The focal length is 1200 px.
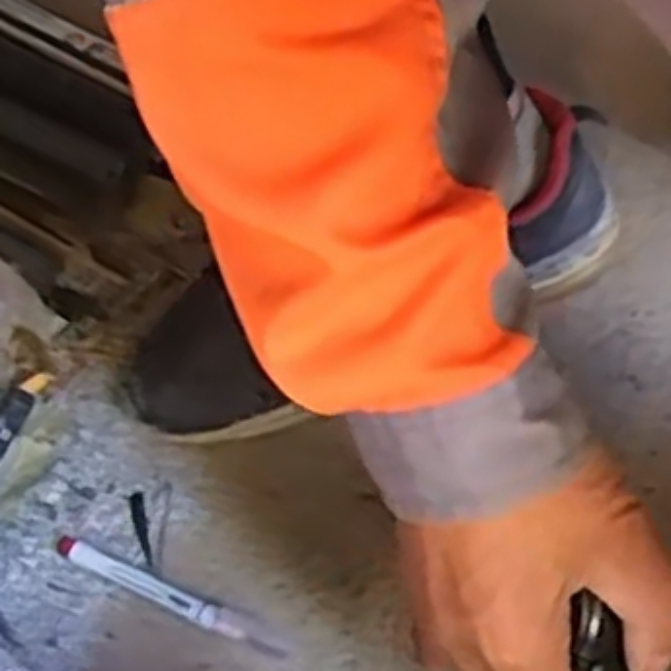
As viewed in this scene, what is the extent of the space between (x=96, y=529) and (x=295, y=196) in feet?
0.984

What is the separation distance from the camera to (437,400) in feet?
1.283

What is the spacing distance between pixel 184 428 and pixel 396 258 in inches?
10.96

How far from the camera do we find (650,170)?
2.438 feet

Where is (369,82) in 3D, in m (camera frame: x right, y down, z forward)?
(0.010, -0.075, 0.356)

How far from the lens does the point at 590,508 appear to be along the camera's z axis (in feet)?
1.340

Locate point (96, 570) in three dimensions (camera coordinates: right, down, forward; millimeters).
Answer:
(-114, 112, 580)

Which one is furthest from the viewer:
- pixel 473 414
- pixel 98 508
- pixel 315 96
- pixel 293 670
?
pixel 98 508

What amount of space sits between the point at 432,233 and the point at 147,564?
0.944ft

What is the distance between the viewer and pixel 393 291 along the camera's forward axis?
0.377 m

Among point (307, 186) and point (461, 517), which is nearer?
point (307, 186)

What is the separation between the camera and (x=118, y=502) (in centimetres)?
61.5

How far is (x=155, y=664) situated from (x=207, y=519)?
78mm

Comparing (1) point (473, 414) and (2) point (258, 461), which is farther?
(2) point (258, 461)

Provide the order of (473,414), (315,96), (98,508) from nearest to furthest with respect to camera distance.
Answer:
1. (315,96)
2. (473,414)
3. (98,508)

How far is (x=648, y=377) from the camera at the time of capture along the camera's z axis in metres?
0.641

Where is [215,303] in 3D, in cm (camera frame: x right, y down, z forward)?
(-6.5, -1.8, 65.6)

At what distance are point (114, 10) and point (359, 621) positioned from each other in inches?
12.44

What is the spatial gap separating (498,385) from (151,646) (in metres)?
0.253

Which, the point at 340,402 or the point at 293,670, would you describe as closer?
the point at 340,402

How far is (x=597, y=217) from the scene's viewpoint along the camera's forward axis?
65.8cm

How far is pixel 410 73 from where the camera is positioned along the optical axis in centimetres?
36.3

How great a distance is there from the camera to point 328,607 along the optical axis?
0.569 metres
